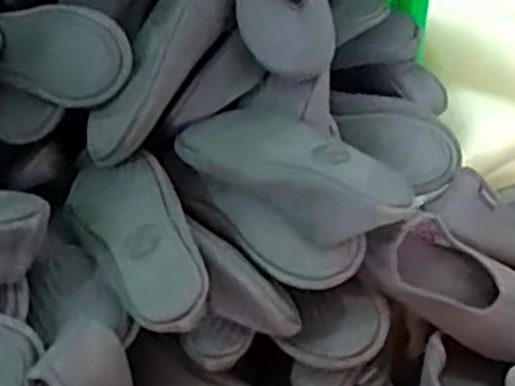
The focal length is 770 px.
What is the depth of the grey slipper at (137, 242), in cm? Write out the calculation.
Edges: (90, 164), (175, 332)
Real size across the view: about 17.3 cm
Size in the image = sqrt((175 - 90)^2 + (332 - 164)^2) = 188 px
Distance = focal length * real size / size in the image = 770 * 17.3 / 188 = 70.9 cm
